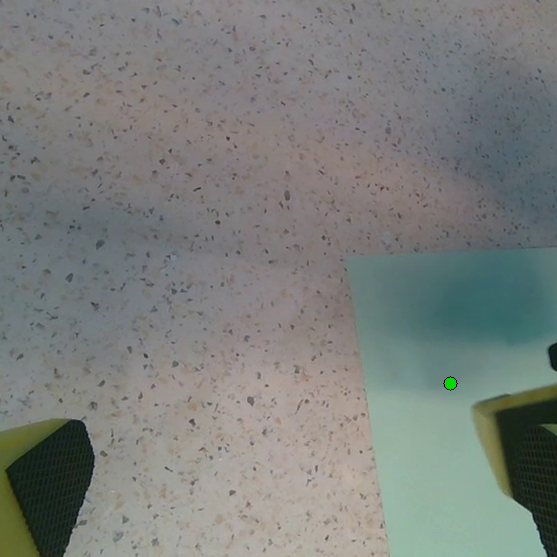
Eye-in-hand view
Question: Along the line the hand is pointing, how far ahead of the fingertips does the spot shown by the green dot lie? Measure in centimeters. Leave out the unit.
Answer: 13.7

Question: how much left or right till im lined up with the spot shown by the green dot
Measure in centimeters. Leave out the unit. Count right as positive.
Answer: 8.3

